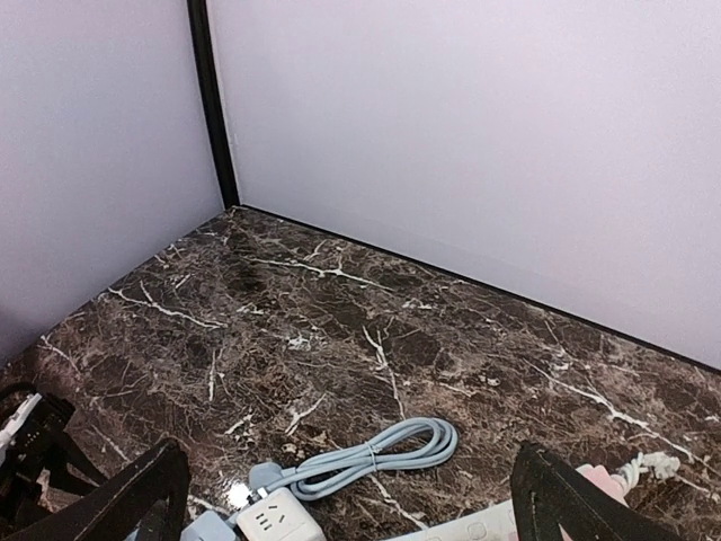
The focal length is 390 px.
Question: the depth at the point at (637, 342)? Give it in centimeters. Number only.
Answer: 47.1

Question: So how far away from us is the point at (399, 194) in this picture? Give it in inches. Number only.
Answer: 24.8

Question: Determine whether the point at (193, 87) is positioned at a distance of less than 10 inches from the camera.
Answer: No.

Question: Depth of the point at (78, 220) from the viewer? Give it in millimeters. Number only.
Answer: 593

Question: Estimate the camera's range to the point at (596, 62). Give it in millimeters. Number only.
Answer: 354

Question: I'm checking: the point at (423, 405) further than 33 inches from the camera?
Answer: No.

